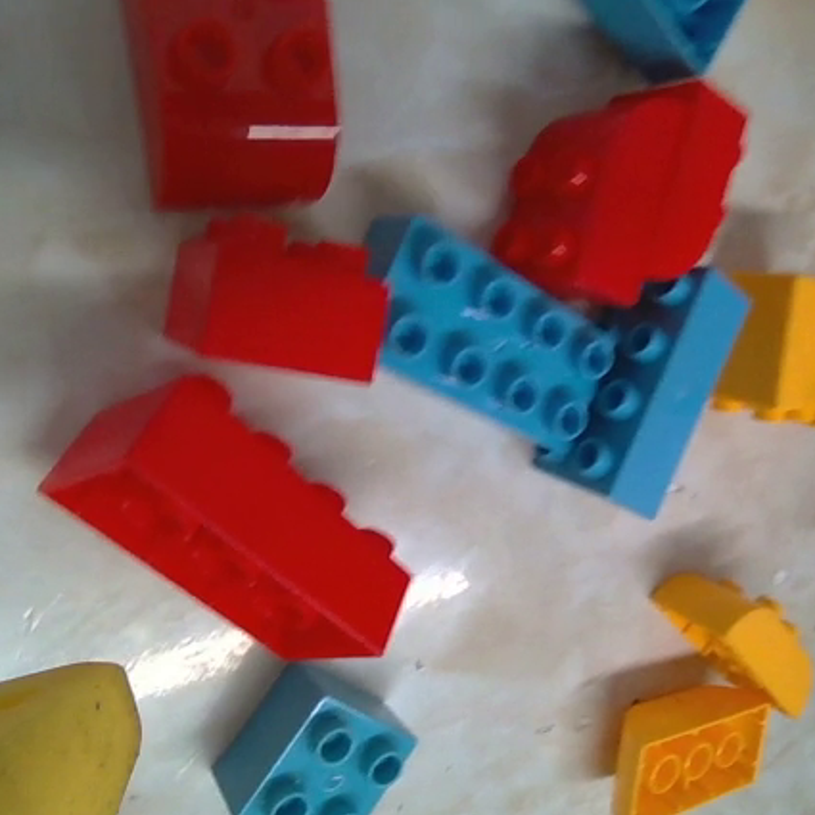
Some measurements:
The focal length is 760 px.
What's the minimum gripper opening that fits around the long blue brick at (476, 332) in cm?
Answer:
Somewhere near 3.0 cm.
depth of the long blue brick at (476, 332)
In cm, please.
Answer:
I'd say 16.6 cm.
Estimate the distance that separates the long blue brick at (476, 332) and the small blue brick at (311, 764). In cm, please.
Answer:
approx 10.1 cm
